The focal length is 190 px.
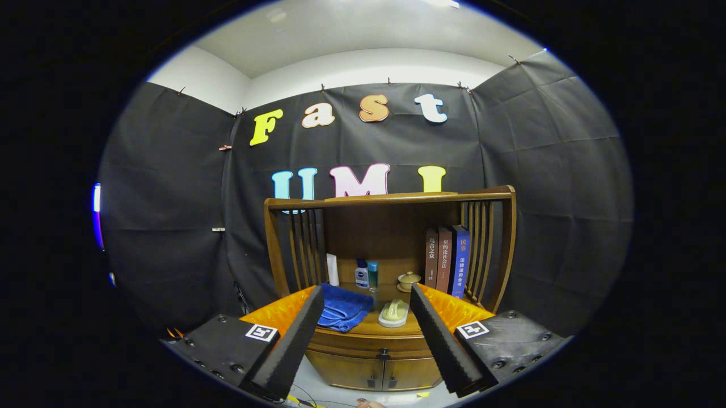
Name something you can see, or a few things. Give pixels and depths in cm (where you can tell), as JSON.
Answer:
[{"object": "countertop", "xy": [371, 327], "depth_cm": 40.1}, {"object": "wooden cabinet", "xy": [374, 351]}]

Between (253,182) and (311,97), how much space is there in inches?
33.37

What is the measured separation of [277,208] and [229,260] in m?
1.163

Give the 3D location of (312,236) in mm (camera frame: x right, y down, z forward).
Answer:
(-195, 103, 641)

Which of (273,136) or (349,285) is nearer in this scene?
(349,285)

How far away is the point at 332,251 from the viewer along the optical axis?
0.739 m

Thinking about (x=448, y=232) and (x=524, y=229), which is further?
(x=524, y=229)

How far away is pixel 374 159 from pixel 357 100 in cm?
54.9

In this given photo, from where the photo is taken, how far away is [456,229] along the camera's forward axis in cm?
50.6

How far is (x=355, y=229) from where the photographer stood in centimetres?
71.9

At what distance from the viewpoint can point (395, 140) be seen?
104.7 cm

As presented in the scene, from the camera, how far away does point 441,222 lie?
65.8cm

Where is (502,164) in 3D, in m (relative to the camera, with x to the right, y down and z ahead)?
(0.804, -0.324, 0.854)

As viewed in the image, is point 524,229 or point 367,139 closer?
point 524,229

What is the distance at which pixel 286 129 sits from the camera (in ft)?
3.626

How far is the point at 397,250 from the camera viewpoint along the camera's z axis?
689mm

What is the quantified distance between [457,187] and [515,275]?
27.31 inches

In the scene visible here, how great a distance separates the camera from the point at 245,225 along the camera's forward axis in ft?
3.716
